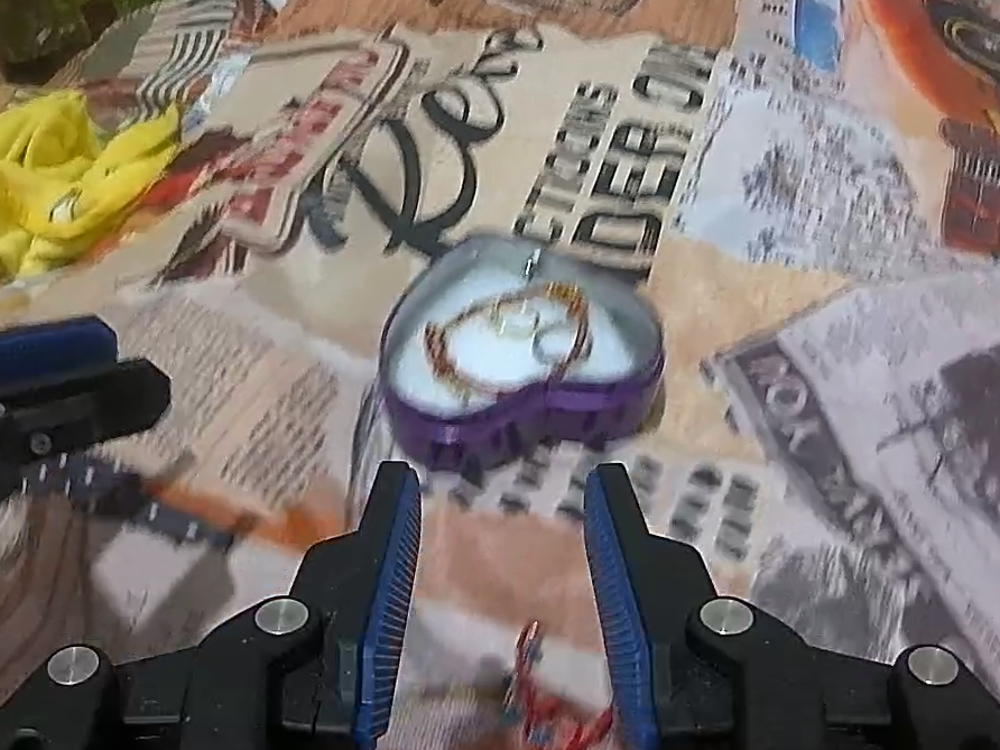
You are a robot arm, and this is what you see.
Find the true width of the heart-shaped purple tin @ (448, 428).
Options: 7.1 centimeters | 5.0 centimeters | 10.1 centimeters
10.1 centimeters
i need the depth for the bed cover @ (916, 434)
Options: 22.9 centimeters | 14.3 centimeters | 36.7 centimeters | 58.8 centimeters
22.9 centimeters
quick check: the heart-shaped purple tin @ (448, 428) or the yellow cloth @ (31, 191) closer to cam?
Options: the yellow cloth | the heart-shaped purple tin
the heart-shaped purple tin
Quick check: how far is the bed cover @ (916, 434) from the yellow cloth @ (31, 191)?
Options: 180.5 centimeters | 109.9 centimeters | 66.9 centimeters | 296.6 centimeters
66.9 centimeters
